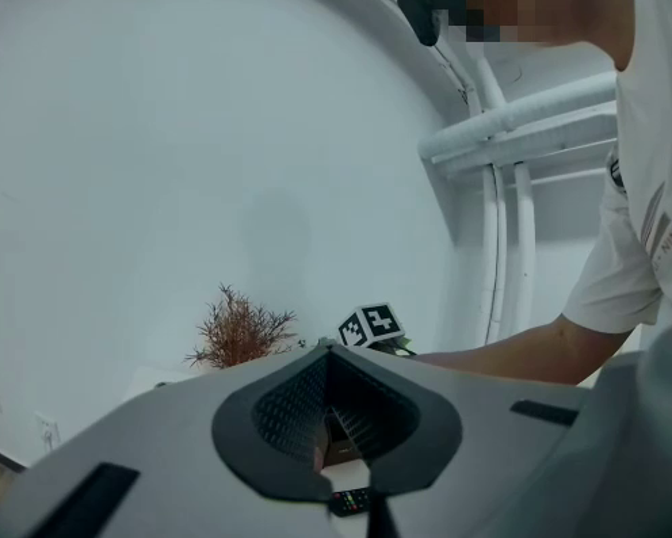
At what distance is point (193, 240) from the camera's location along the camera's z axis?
46.3 centimetres

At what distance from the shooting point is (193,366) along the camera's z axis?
463mm

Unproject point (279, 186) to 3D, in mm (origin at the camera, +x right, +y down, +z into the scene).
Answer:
(-176, -259, 595)

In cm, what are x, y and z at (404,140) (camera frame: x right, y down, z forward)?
(39.0, -71.1, 98.6)

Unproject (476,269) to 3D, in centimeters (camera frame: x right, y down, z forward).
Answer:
(94.9, 1.5, 124.7)

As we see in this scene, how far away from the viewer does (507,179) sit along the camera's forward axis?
102.0cm

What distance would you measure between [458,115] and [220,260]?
2017 mm

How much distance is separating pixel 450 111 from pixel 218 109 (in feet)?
6.111

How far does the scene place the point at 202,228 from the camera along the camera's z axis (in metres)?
0.476

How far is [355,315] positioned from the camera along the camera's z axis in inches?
12.55

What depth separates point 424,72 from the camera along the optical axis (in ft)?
3.967

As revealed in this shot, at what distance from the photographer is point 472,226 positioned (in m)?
1.297

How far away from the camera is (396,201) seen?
0.931 meters

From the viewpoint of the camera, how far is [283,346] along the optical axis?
1.937 feet

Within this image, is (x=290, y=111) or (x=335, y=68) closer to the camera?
(x=290, y=111)

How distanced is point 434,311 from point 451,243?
496mm

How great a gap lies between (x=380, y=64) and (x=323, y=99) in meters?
0.676

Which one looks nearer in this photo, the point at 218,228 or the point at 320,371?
the point at 320,371

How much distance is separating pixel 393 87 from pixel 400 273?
111.9 cm

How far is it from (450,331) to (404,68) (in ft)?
6.207

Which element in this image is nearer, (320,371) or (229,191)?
(320,371)

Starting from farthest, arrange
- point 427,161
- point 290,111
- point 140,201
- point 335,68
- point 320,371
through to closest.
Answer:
1. point 427,161
2. point 335,68
3. point 290,111
4. point 140,201
5. point 320,371

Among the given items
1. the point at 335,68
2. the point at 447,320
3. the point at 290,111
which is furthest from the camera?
the point at 447,320
